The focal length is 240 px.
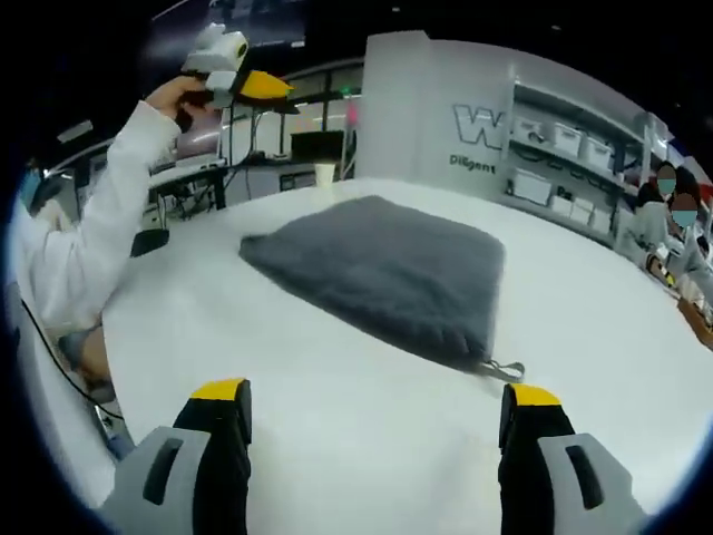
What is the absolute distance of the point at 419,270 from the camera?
268 millimetres

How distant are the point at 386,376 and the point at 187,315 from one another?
200mm

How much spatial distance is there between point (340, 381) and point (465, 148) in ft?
9.020

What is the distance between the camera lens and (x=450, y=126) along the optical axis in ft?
6.954

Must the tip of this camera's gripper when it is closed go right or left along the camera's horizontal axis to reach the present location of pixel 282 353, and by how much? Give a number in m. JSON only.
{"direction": "left", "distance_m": 0.079}

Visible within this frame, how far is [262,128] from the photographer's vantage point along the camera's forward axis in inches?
146.35

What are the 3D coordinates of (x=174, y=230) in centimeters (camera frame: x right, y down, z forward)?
(-44.8, -10.9, 39.2)

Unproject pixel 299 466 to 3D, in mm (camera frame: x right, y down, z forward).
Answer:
(-39, 104, 94)

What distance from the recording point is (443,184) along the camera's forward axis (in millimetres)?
2467

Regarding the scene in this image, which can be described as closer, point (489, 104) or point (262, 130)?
point (489, 104)

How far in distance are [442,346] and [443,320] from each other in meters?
0.024

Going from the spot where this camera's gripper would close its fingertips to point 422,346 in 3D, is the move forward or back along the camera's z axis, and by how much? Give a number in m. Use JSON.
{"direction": "forward", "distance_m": 0.050}

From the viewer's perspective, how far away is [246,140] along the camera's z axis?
3.988 m

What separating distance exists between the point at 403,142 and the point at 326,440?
280.8 centimetres

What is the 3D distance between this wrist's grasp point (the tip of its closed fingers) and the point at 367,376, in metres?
0.036

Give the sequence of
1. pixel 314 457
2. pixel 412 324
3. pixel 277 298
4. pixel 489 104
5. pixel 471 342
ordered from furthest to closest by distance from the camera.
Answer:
pixel 489 104 → pixel 277 298 → pixel 412 324 → pixel 471 342 → pixel 314 457

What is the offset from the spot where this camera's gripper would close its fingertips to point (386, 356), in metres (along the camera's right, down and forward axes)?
(0.001, 0.005, 0.048)

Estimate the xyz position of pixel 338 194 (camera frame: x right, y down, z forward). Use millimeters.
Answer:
(-99, -257, 690)

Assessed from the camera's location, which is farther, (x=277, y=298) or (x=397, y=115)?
(x=397, y=115)

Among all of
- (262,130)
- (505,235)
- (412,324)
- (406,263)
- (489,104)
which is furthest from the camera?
(262,130)

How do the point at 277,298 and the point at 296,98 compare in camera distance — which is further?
the point at 296,98

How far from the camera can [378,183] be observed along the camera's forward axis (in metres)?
0.966

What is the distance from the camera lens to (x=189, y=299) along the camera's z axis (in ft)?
0.674

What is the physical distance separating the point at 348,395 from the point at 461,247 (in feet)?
0.942

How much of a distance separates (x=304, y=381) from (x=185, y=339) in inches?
4.80

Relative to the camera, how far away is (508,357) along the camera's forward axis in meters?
0.175

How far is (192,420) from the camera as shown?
6.2 centimetres
